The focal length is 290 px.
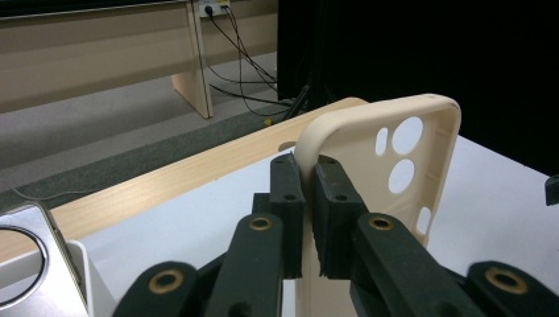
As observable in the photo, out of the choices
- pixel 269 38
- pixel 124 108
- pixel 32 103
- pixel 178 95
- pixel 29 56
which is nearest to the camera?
pixel 29 56

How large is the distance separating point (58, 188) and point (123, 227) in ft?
4.41

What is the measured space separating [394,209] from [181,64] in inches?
63.99

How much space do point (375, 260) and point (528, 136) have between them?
1.11 m

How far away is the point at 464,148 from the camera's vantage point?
0.48 m

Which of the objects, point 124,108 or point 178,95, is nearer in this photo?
point 124,108

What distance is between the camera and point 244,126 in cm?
178.9

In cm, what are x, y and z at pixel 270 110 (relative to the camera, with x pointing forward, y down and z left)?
(194.0, -32.8, 5.6)

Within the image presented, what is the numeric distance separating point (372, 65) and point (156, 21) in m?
1.06

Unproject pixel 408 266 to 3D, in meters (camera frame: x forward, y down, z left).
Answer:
(0.056, 0.021, -0.025)

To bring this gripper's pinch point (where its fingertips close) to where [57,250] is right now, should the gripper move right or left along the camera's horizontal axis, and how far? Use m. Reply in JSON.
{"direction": "left", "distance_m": 0.172}

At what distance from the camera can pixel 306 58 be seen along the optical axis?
1.52 metres

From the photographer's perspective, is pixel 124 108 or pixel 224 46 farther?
pixel 124 108

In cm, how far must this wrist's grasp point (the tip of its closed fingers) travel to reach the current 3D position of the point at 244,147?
40.6

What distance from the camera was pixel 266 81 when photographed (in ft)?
7.31

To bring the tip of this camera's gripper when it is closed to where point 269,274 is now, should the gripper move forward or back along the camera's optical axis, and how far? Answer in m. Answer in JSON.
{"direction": "back", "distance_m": 0.059}

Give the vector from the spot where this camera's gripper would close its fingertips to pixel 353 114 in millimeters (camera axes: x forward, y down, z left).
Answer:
(5, -26, -21)

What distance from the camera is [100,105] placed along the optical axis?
6.604 ft

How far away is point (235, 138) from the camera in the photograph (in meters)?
1.69

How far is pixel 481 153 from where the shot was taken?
1.525ft

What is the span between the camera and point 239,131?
68.72 inches

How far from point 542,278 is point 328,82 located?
4.363 ft

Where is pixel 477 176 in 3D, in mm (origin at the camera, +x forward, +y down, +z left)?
(422, 26, -295)

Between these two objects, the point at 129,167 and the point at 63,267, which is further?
the point at 129,167

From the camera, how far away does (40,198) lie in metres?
1.31

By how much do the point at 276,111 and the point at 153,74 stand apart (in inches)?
30.42

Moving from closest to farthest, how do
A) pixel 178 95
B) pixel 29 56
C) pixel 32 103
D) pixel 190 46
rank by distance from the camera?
pixel 29 56
pixel 32 103
pixel 190 46
pixel 178 95
